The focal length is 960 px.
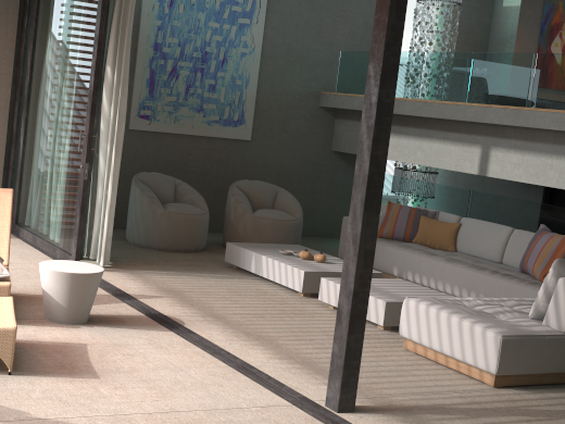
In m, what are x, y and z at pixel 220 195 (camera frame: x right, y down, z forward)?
(-0.81, -0.22, 12.32)

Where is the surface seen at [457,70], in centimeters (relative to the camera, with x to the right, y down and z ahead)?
(197, -161, 1107)

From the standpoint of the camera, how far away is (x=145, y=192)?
1046 centimetres

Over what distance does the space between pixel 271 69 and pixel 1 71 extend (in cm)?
358

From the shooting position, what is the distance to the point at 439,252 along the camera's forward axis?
396 inches

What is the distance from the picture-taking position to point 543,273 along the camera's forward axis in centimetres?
889

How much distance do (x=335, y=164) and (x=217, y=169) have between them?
183 centimetres

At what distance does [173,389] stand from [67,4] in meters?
4.99

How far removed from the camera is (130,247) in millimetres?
10393

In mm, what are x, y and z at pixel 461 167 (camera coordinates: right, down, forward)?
(1998, -502, 11091)

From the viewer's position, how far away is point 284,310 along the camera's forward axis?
8.18 m

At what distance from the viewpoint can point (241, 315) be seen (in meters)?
7.75

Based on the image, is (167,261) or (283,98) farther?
(283,98)

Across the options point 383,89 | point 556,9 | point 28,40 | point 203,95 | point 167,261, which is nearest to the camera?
point 383,89

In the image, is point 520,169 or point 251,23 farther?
point 251,23

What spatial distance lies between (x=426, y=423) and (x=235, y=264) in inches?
174

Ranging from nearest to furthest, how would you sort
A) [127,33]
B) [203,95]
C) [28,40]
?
[127,33]
[28,40]
[203,95]

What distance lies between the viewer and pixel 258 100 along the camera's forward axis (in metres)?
12.4

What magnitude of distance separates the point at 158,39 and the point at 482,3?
207 inches

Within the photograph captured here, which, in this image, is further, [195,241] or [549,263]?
[195,241]

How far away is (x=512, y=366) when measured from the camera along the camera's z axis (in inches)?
259

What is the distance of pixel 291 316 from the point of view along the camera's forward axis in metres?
7.96

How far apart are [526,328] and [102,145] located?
4356 mm
